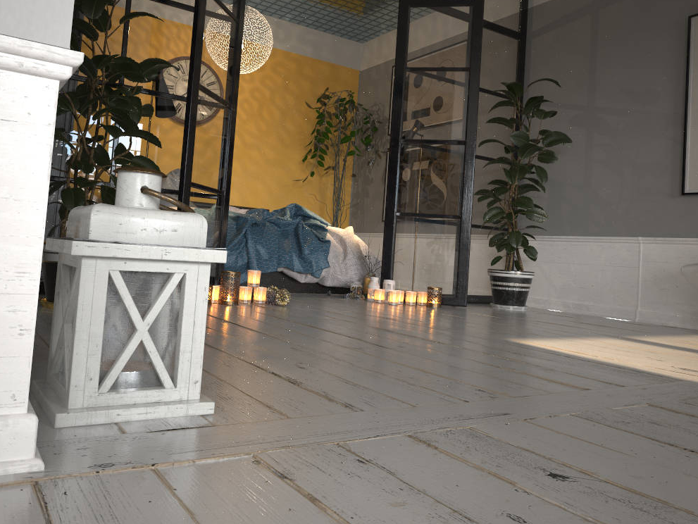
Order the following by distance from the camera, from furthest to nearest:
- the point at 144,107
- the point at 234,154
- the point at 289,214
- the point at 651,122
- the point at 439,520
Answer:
the point at 234,154 → the point at 289,214 → the point at 651,122 → the point at 144,107 → the point at 439,520

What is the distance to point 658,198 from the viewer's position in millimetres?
4342

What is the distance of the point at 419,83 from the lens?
182 inches

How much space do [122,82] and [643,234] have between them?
3623 mm

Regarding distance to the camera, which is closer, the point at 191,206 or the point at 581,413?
the point at 581,413

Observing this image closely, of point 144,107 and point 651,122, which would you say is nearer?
point 144,107

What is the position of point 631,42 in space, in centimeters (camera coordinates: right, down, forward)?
(211, -164, 454)

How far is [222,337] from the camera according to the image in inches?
90.0

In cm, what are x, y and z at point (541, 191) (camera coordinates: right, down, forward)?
(162, -59, 520)

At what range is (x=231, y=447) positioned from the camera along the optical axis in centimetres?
105

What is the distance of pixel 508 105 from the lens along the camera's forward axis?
489 cm

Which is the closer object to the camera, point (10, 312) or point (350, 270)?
point (10, 312)

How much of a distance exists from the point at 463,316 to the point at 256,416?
274 centimetres

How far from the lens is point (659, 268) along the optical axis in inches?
170

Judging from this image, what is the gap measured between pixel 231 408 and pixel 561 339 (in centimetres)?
211

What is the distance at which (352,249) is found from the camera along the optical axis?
501cm

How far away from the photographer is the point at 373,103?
24.1 feet

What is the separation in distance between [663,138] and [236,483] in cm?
432

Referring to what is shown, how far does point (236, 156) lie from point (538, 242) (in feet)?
11.1

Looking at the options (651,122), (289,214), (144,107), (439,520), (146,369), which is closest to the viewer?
(439,520)

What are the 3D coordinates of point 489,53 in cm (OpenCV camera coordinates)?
(119, -177, 518)

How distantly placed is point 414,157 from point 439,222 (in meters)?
0.53

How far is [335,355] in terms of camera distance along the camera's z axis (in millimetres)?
2077
